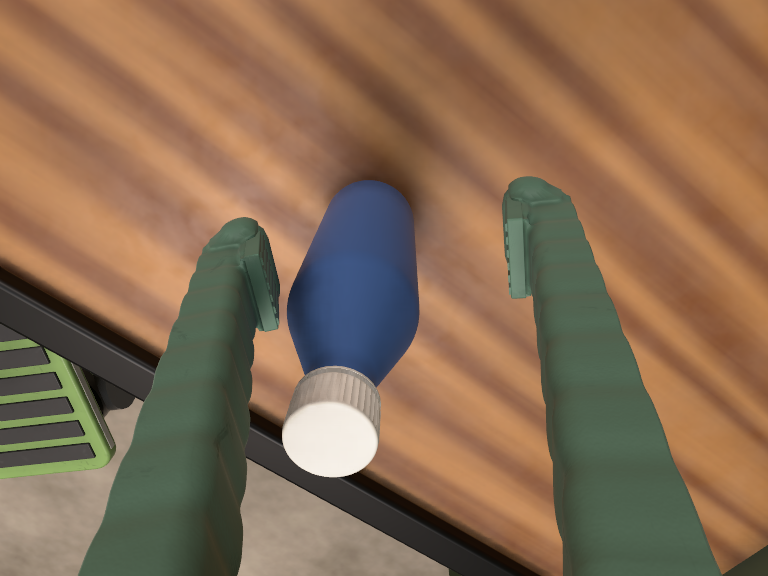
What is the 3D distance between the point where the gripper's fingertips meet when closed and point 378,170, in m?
0.128

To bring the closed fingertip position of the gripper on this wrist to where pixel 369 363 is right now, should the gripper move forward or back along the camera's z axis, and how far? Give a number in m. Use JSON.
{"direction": "back", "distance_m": 0.044}

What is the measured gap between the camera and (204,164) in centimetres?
34.8

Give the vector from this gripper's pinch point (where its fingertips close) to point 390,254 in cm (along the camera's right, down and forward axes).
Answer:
(0.1, 0.4, 0.4)

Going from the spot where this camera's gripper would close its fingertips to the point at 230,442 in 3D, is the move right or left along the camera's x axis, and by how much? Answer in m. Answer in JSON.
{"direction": "left", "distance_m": 0.036}

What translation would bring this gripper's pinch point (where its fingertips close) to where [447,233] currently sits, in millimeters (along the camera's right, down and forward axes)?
(42, -18, 131)

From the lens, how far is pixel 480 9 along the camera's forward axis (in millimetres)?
307

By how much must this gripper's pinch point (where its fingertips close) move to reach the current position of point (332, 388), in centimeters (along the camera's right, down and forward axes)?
(-1.7, 5.0, -7.0)

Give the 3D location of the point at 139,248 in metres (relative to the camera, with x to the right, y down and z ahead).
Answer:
(-0.172, -0.028, 0.373)

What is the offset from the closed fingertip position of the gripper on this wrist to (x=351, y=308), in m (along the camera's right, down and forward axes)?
(-0.014, 0.027, -0.031)

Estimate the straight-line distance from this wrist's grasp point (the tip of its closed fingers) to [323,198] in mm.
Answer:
136

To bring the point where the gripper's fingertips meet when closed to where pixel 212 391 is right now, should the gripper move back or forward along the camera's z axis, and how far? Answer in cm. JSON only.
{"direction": "back", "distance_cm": 11.2}

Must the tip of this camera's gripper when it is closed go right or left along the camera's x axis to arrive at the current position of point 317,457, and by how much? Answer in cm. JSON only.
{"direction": "left", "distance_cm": 2.2}

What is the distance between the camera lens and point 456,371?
411 millimetres

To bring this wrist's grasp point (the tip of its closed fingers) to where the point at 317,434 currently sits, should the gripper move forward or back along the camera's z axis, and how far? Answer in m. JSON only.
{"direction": "back", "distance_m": 0.072}

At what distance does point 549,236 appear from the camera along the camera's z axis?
0.577 feet

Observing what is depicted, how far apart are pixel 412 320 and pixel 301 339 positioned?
4.9 cm

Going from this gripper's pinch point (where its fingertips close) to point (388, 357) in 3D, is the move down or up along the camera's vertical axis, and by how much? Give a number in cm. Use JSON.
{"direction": "down", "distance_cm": 4.6}

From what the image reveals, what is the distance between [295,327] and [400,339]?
0.140ft

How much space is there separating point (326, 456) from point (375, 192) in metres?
0.190
